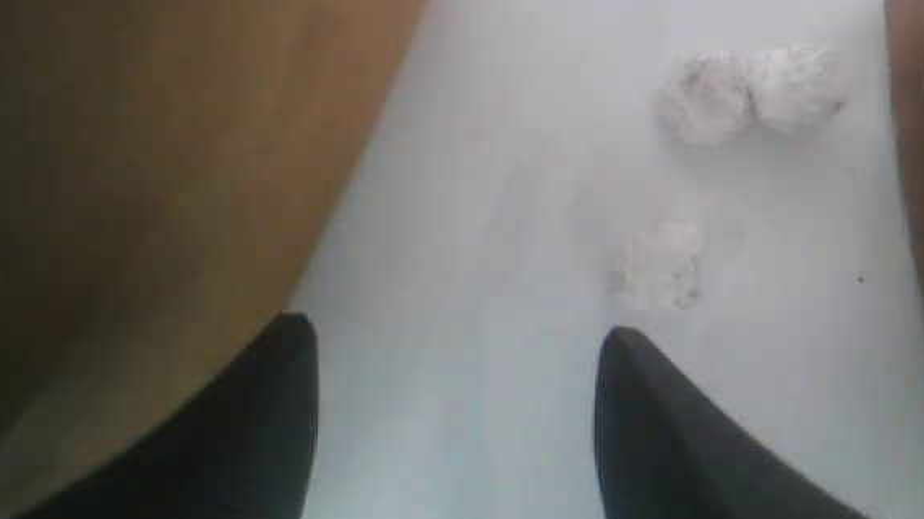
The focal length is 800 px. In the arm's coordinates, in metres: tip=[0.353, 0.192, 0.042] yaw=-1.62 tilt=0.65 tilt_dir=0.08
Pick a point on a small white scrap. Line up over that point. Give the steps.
Small white scrap: pixel (660, 258)
Going straight down, the gripper lands at: (470, 400)
Gap right in the image ≈ 0.037 m
Gap up in the image ≈ 0.027 m
Image right, in the arm's axes = (cos(yaw), sin(yaw)) = (cos(-1.62), sin(-1.62)) = (-0.049, -0.999)
Image up, in the arm's axes = (-sin(yaw), cos(yaw)) = (0.999, -0.049)
Move = gap right · image right + gap up · image up = 0.037 · (-0.049, -0.999) + 0.027 · (0.999, -0.049) = (0.025, -0.038) m
New position = tip + move = (0.353, 0.192) + (0.025, -0.038) = (0.378, 0.154) m
Distance to move = √(0.025² + (-0.038)²) = 0.045 m
Lined up before the move (within 0.02 m)? 0.045 ≥ 0.02, so no
